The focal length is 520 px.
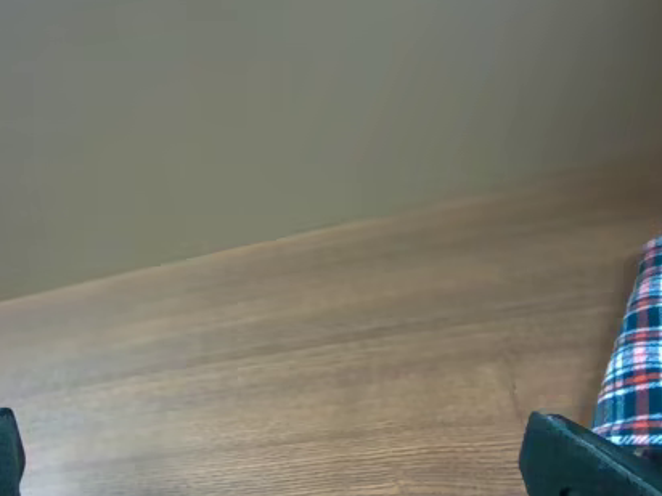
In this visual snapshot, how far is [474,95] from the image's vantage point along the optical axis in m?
0.561

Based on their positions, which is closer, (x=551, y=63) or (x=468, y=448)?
(x=468, y=448)

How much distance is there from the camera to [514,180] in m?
0.610

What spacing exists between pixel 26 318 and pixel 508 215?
0.581 meters

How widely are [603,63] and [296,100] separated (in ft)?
1.025

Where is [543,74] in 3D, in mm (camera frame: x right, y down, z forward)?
(217, -178, 552)

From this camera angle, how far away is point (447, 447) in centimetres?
31.6

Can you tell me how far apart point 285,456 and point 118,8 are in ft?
1.507

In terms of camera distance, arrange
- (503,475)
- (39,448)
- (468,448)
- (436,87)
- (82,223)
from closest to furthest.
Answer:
(503,475), (468,448), (39,448), (436,87), (82,223)

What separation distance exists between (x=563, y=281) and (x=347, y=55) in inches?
11.85

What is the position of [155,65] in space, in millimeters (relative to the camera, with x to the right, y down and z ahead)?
(-189, -196, 541)

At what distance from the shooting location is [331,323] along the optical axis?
0.457 metres

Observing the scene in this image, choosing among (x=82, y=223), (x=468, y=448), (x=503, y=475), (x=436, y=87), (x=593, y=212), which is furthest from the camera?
(x=82, y=223)

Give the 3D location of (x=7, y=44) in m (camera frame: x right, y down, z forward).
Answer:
(-0.349, -0.220, 0.527)

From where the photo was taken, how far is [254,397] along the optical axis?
1.293ft

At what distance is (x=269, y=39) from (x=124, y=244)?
1.036 ft

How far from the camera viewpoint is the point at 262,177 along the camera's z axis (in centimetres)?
60.6

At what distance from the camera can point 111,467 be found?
0.362 m

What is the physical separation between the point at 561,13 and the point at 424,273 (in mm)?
288

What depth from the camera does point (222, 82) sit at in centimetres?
55.1

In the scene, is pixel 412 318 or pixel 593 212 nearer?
pixel 412 318

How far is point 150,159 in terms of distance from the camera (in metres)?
0.594

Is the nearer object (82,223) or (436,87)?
(436,87)
